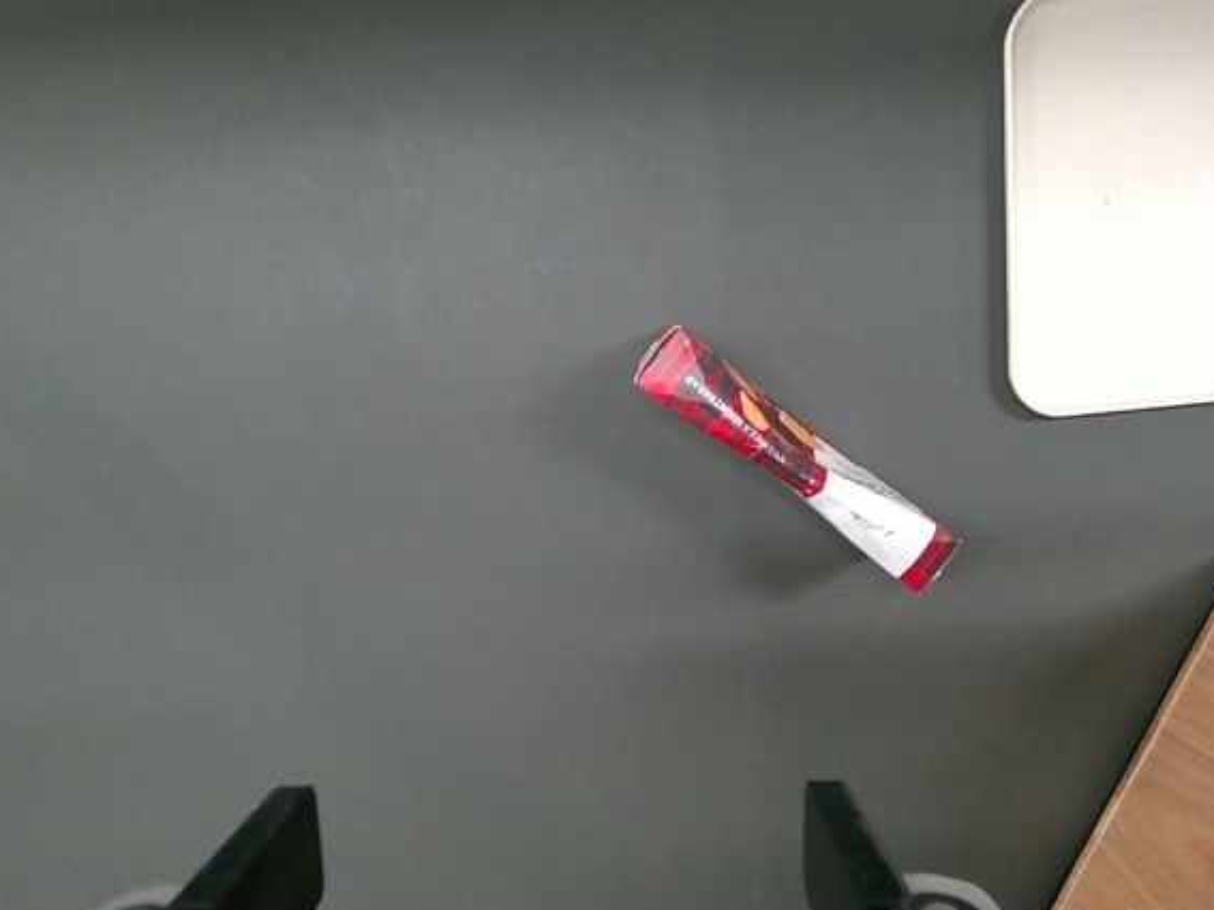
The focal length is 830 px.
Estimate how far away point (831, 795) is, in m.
0.140
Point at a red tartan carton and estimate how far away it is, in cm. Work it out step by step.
Location: (684, 373)
Endpoints: (651, 349), (940, 571)
Apparent size = sqrt((940 - 651)^2 + (571 - 349)^2) = 364 px
Actual size: about 21.3 cm
Distance = focal length * actual size / apparent size = 830 * 21.3 / 364 = 48.6 cm
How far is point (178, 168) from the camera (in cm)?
54.9
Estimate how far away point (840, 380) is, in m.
0.564
